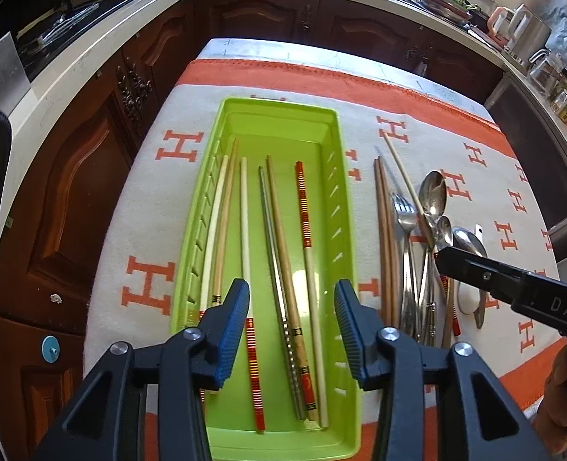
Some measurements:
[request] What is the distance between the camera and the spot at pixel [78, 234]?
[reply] 28.5cm
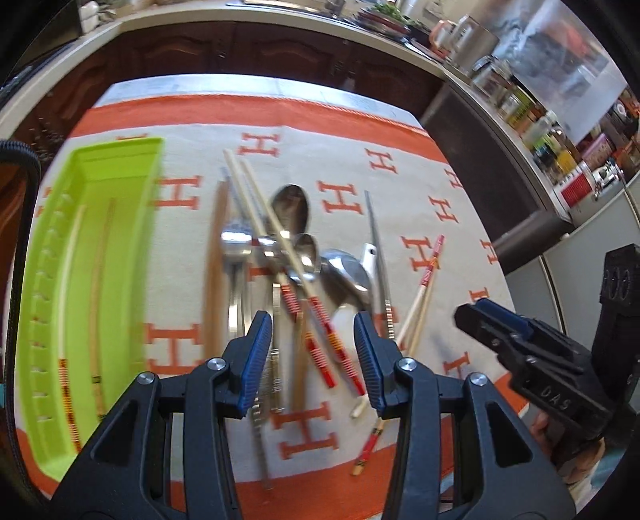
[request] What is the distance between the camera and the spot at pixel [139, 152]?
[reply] 18.4cm
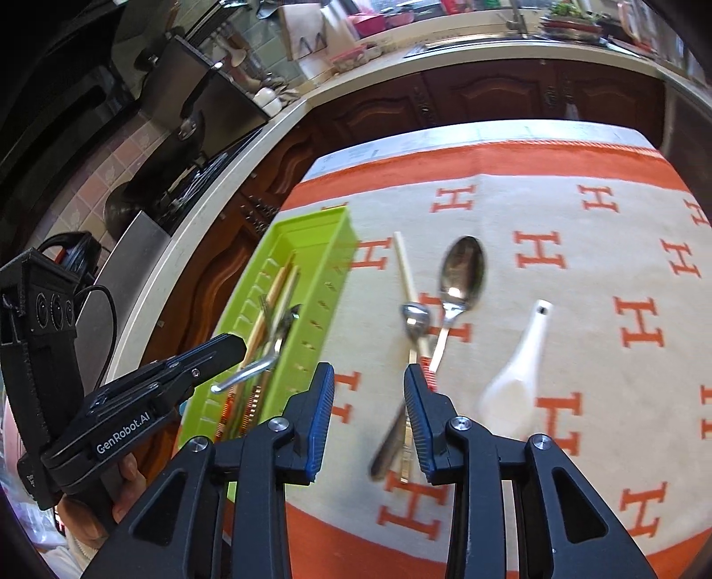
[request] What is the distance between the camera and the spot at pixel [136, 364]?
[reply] 31.8cm
